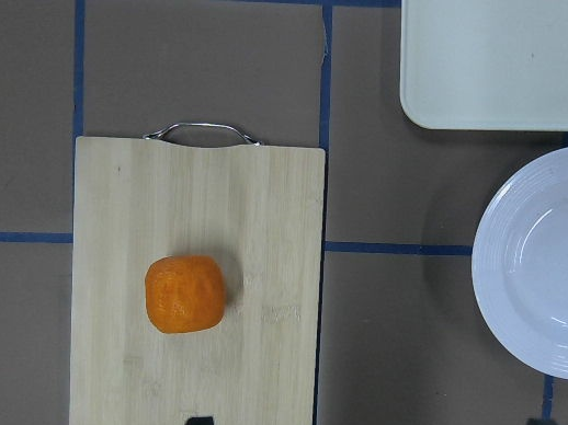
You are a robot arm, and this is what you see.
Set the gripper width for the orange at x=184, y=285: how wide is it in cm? around 7.0 centimeters
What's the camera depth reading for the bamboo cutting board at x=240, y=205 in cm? around 50.4 centimeters
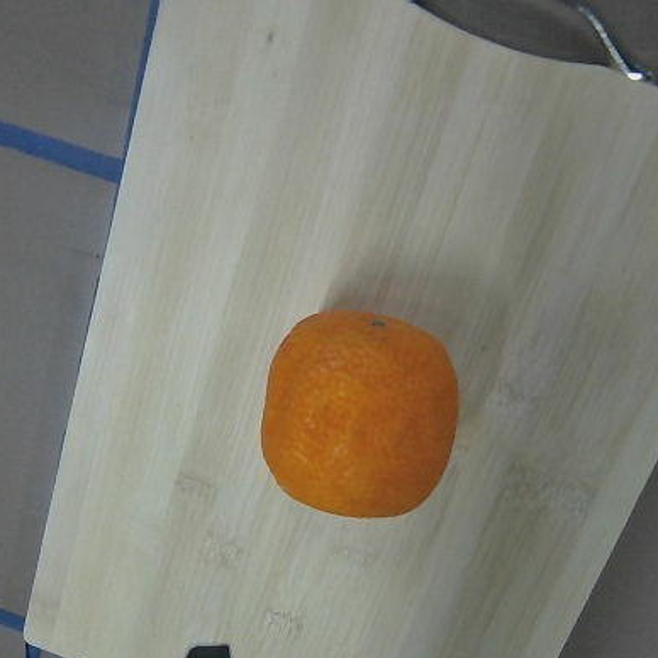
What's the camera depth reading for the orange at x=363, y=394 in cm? around 24.9 centimeters
